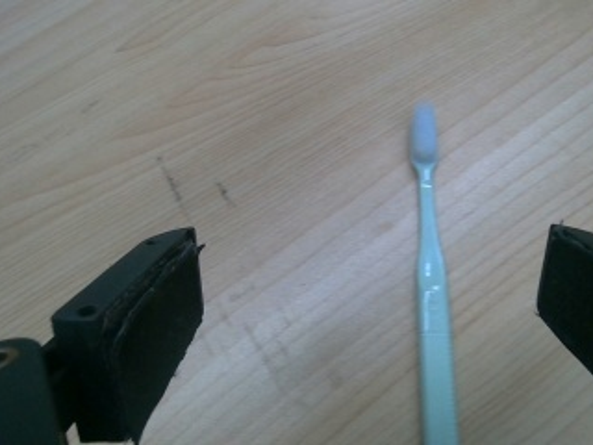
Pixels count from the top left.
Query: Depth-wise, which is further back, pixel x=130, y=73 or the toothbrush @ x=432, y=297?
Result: Pixel x=130, y=73.
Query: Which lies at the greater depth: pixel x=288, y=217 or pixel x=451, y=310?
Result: Pixel x=288, y=217.
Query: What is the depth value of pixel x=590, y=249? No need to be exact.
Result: About 3 inches.
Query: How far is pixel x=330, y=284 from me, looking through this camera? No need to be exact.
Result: About 7 inches.
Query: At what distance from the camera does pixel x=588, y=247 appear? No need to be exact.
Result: About 3 inches.
